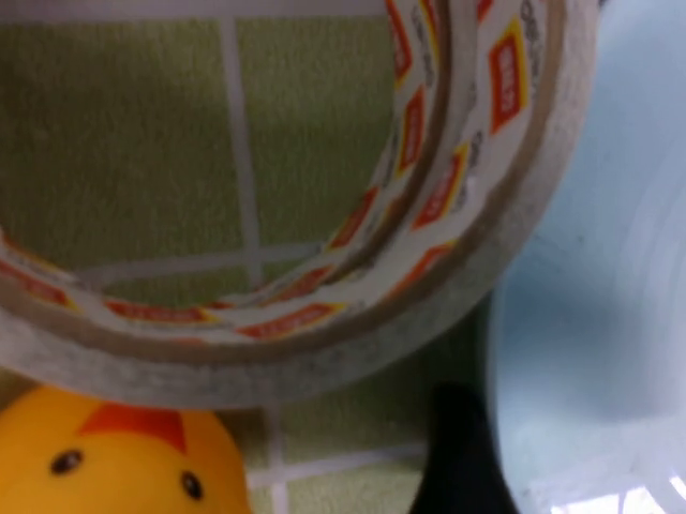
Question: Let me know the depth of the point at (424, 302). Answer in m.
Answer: 0.074 m.

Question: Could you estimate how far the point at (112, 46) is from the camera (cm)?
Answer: 9.3 cm.

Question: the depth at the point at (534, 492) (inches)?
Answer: 5.3 in.

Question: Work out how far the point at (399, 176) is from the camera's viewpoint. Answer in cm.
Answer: 10.0 cm.

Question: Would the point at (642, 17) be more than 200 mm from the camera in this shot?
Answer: No.

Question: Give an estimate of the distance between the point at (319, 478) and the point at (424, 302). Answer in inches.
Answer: 2.0 in.

